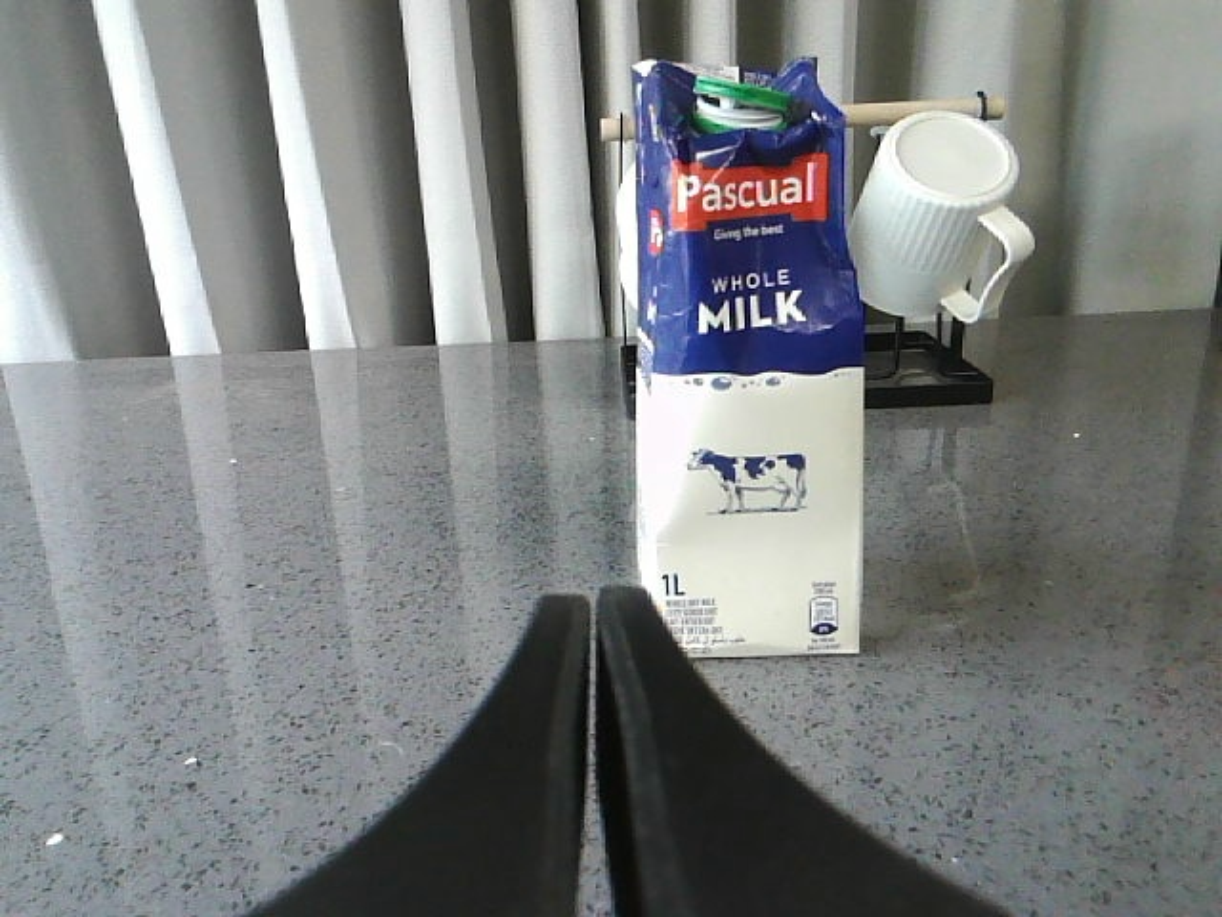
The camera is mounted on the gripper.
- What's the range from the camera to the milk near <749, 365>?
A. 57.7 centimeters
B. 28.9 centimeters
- B
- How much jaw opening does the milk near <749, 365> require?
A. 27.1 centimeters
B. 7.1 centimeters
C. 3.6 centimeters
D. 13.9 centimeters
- B
